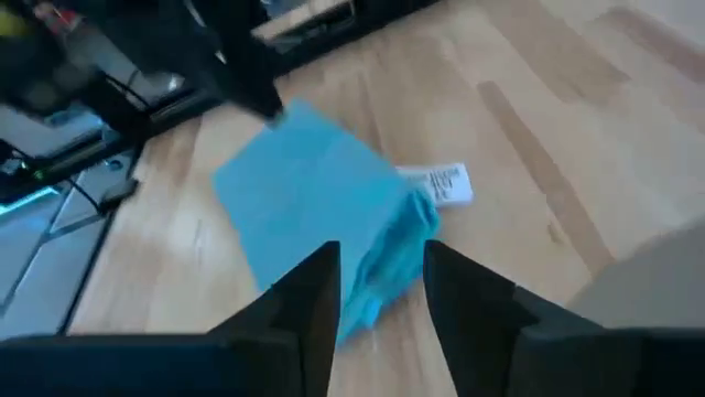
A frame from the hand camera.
Input: Suppose you drive the end effector forward by 46cm. Would you still come up short of the teal napkin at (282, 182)?
Output: no
Input: If the jaws kept going straight ahead, would they pass within 4cm of the teal napkin?
Output: no
